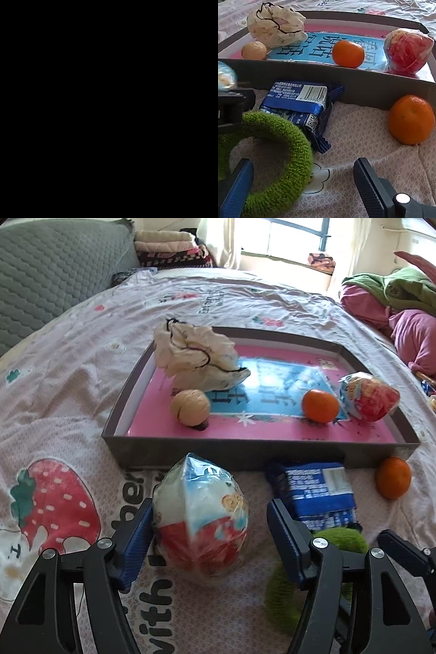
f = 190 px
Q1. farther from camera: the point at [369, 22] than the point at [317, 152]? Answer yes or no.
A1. yes

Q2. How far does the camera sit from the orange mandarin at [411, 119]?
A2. 13.2 centimeters or so.

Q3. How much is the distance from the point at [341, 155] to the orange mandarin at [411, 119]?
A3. Looks like 6.0 centimeters.

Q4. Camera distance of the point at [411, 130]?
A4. Roughly 13.2 centimeters from the viewpoint.

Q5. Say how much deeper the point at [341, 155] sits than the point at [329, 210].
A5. By about 2.8 centimeters.

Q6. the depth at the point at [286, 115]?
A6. That's 13.8 centimeters.

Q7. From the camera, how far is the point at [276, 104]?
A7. It's about 14.3 centimeters away.

